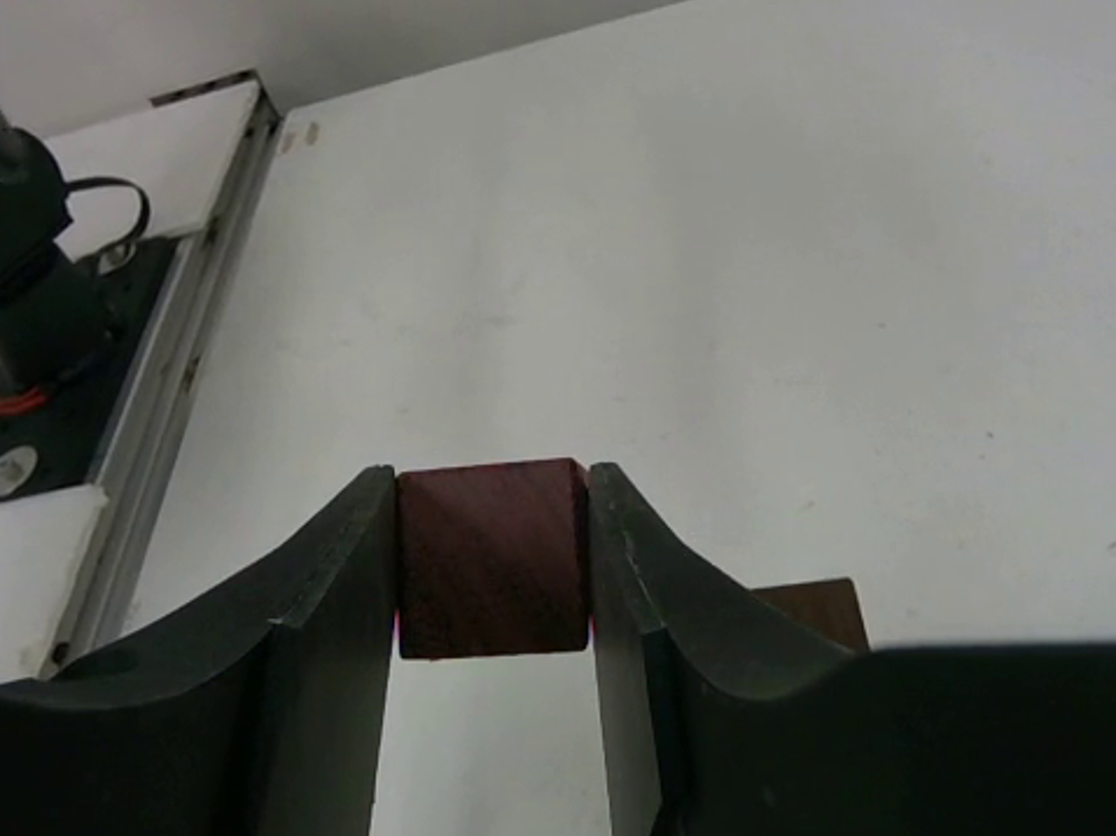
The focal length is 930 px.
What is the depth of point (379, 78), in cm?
74.5
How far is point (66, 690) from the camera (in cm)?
6.1
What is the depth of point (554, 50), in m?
0.619
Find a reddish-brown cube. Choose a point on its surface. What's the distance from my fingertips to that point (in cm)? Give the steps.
Where the fingertips would meet: at (497, 485), depth ≈ 14.9 cm
Reddish-brown cube: at (491, 533), depth ≈ 14.4 cm
Ahead = object depth - fingertip depth = 14.4 - 14.9 = -0.5 cm
Right of the fingertips ≈ -0.1 cm
Down from the fingertips ≈ 0.7 cm
Straight-line distance = √(ahead² + right² + down²) = √((-0.5)² + (-0.1)² + 0.7²) = 0.9 cm
